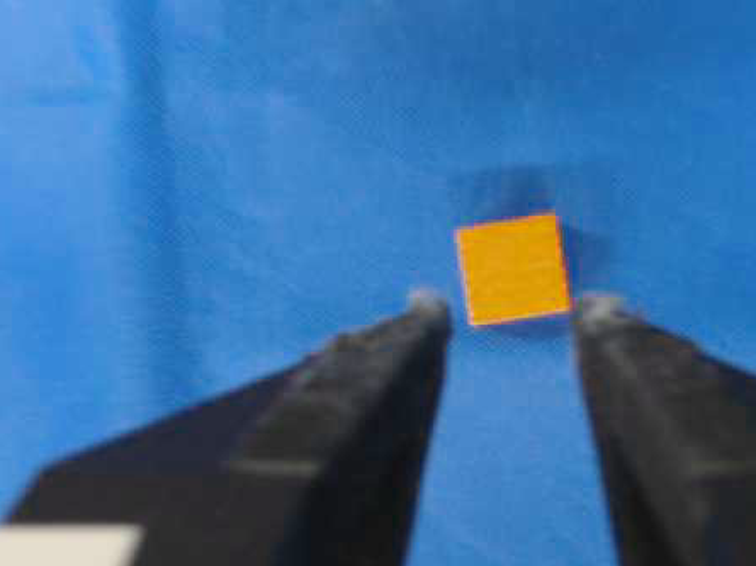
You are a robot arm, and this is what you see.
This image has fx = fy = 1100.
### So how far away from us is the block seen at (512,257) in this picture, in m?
0.276 metres

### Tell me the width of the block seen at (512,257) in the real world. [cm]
2.6 centimetres

